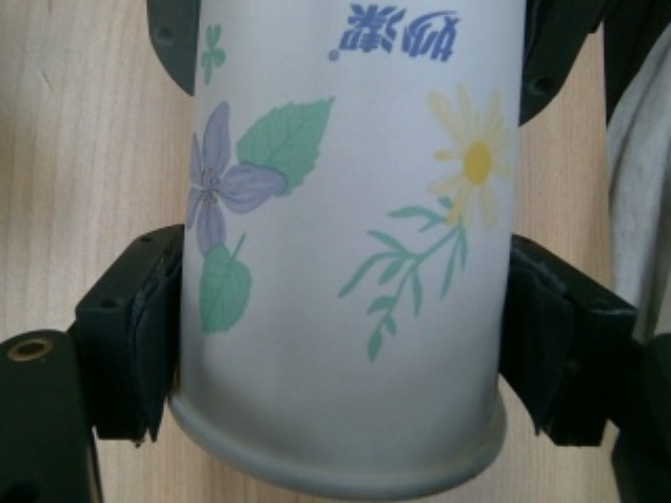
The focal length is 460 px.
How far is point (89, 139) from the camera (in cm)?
14.9
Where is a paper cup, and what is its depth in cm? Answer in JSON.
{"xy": [355, 154], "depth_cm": 5.5}
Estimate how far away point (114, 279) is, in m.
0.073
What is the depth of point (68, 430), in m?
0.050
